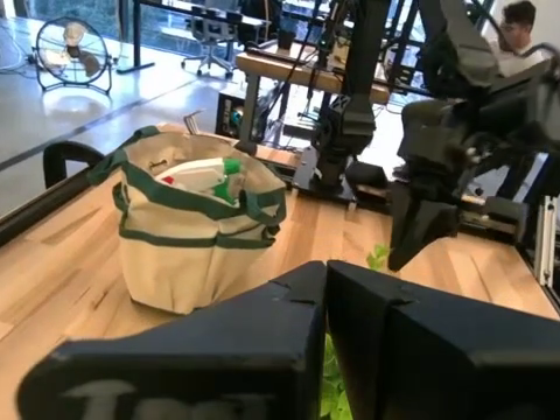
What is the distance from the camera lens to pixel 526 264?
0.630 m

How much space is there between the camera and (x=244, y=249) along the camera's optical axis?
389 mm

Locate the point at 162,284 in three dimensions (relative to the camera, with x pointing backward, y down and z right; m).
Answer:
(-0.372, 0.073, -0.114)

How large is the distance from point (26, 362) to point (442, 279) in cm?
51.2

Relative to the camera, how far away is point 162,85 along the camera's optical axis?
168.90 inches

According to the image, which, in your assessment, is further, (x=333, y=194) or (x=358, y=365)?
(x=333, y=194)

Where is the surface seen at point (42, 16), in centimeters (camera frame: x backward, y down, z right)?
(-462.8, -233.4, -286.7)

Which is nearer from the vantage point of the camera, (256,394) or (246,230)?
(256,394)

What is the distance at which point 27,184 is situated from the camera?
2.176 meters

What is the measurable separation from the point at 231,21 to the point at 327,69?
267.3cm

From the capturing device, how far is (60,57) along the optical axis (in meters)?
3.655

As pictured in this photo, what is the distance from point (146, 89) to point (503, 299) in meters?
4.214

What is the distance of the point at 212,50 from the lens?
15.927 ft

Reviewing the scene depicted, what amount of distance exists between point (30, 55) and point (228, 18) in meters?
2.117

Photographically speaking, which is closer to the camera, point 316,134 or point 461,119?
point 461,119

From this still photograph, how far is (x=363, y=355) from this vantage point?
0.216 feet

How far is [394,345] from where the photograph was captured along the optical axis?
60 millimetres
